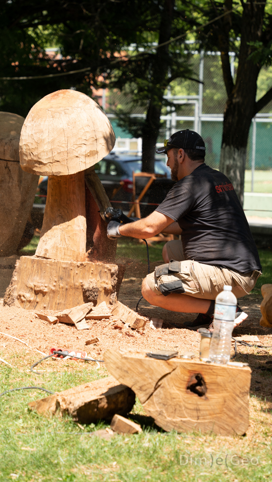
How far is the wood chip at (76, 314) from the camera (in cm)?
685.9
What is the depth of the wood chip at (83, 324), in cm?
675.8
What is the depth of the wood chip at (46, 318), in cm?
684.4
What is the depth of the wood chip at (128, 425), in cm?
385.7
